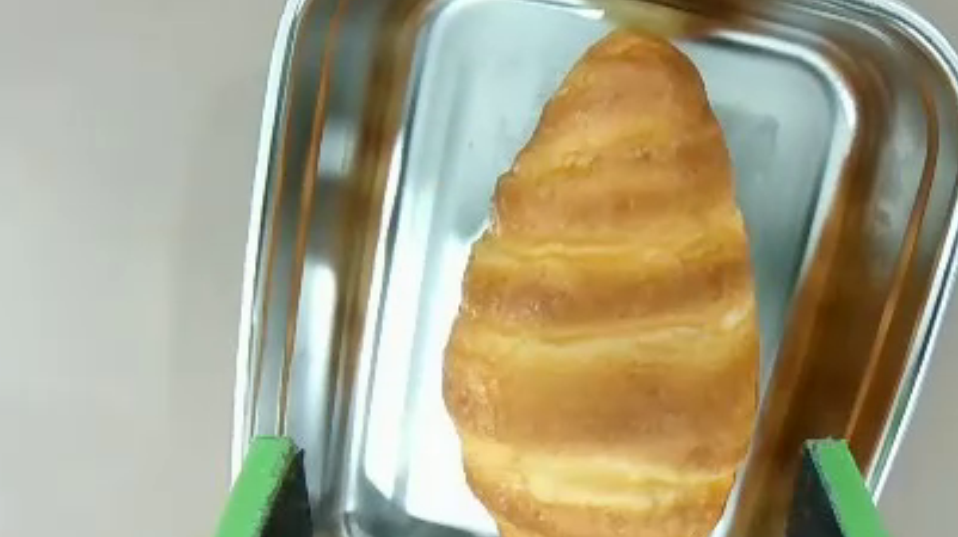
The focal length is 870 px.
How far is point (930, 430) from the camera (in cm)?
21.0
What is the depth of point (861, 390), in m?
0.167
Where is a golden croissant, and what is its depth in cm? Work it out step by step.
Position in the image: (605, 352)
Edge pixels: (465, 298), (757, 371)
Size in the image = √((757 − 465)² + (371 − 298)²) = 301 px
Actual size ≈ 6.1 cm
Distance from the camera = focal length × actual size / size in the image = 870 × 6.1 / 301 = 17.6 cm
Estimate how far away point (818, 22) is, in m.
0.164
